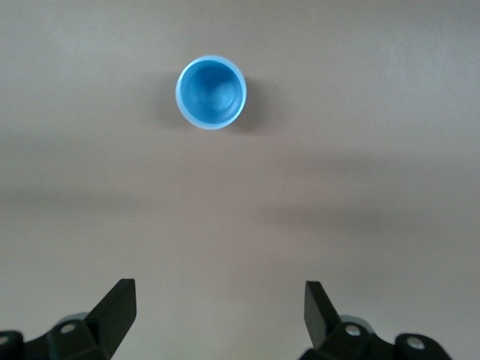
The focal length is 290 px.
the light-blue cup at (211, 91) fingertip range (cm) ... 32.5
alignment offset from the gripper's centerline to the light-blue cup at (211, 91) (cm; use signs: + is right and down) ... [-3.2, -15.9]
